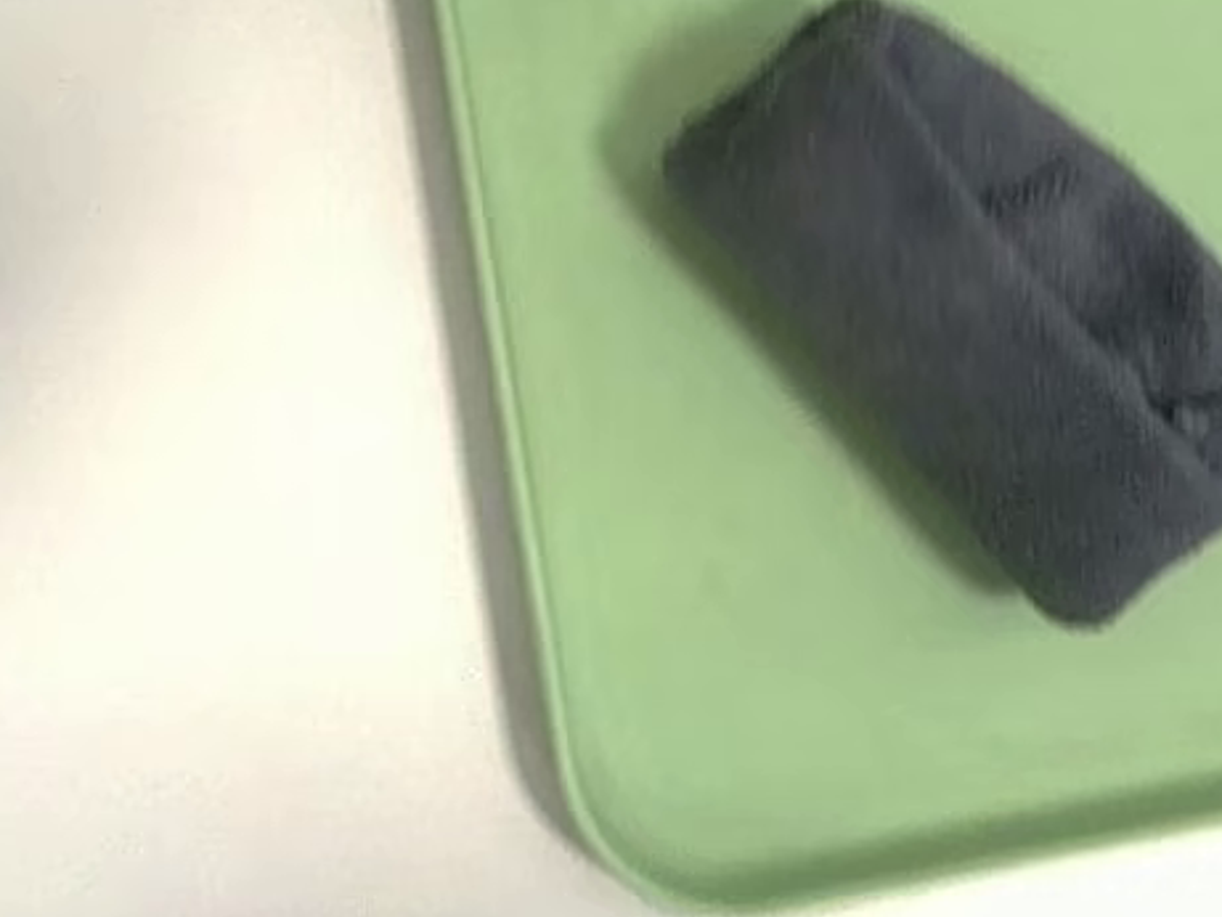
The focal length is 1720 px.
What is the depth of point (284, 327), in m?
0.33
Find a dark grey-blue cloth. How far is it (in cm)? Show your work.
Location: (1005, 300)
Edge pixels: (780, 49), (1218, 533)
Apparent span = sqrt((1218 - 780)^2 + (533 - 49)^2) = 653 px
True span ≈ 11.3 cm
Distance = focal length * true span / apparent span = 1720 * 11.3 / 653 = 29.8 cm
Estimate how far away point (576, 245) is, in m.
0.34
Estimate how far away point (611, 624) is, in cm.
33.0
